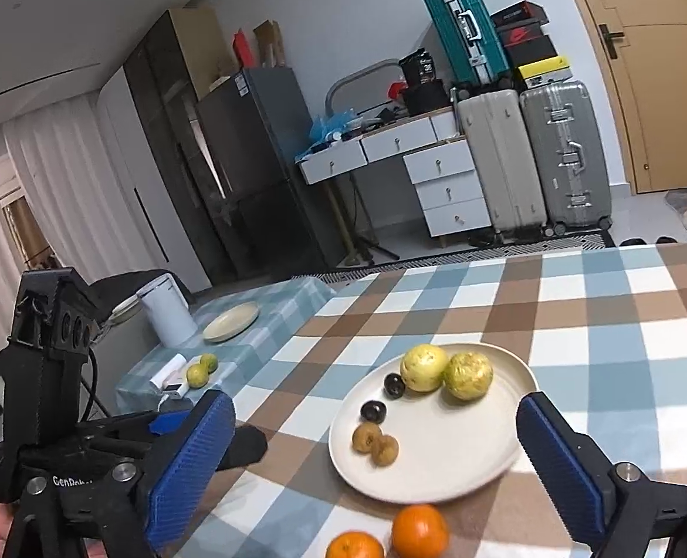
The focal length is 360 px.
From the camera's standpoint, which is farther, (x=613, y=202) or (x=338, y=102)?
(x=338, y=102)

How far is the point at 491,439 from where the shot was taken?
0.882 feet

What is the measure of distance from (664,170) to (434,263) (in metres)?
1.699

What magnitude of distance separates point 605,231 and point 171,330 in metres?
1.969

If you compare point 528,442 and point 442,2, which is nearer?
point 528,442

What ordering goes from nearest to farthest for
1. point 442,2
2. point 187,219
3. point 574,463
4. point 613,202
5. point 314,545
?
point 574,463 → point 314,545 → point 442,2 → point 613,202 → point 187,219

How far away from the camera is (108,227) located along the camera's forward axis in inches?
120.61

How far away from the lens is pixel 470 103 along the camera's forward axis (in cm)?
153.1

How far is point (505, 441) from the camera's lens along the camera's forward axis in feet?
0.852

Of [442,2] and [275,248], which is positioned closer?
[442,2]

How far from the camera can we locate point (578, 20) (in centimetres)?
137.0

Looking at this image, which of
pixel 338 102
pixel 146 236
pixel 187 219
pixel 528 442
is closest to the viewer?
pixel 528 442

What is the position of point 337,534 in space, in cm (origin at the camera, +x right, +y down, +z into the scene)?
(-1.0, 20.9, 24.3)

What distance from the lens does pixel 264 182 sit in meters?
2.286

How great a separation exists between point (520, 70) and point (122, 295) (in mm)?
2239

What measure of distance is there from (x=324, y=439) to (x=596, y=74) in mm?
2354

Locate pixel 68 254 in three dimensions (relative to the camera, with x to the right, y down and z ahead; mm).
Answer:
(-2639, -267, 2693)

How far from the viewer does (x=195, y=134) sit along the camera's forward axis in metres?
2.452

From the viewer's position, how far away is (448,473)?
257 millimetres

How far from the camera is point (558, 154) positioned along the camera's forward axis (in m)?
1.423

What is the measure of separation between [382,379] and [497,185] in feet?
5.202

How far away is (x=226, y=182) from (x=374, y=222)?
1157 mm

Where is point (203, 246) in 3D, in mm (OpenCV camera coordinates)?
(-1236, -298, 3015)
